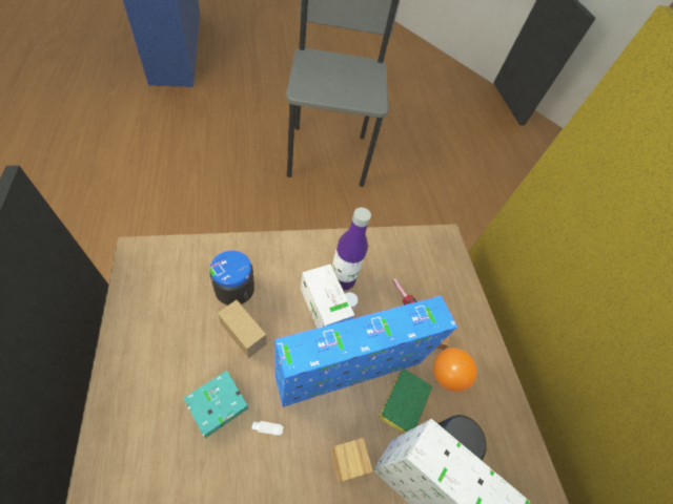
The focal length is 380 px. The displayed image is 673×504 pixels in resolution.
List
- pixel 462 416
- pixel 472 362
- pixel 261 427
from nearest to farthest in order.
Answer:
pixel 462 416 < pixel 261 427 < pixel 472 362

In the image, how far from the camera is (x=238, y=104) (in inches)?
87.07

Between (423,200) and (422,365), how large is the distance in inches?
53.32

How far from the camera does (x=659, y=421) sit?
2.002 feet

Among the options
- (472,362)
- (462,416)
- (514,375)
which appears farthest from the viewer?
(514,375)

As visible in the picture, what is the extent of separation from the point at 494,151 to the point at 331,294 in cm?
196.1

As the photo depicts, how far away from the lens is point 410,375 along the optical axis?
0.722m

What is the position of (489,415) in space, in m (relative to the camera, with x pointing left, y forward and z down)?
(-0.295, 0.728, 0.316)

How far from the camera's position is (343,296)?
745mm

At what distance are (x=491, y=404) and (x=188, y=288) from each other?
654 millimetres

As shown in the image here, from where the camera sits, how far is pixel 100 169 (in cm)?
180.5

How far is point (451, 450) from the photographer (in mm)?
491

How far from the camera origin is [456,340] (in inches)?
31.70

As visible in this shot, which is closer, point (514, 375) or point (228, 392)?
point (228, 392)

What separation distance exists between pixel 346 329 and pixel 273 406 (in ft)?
0.767

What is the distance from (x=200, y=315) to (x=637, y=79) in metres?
0.882

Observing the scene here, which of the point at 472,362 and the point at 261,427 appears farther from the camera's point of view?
the point at 472,362

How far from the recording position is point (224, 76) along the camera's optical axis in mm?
2345

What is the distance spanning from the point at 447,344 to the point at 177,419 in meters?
0.524

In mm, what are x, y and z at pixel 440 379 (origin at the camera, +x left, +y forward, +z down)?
(-195, 711, 241)

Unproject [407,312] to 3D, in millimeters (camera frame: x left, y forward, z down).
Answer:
(-114, 605, 97)

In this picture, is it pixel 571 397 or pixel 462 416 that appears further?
pixel 571 397

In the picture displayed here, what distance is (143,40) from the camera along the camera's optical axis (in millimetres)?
1983
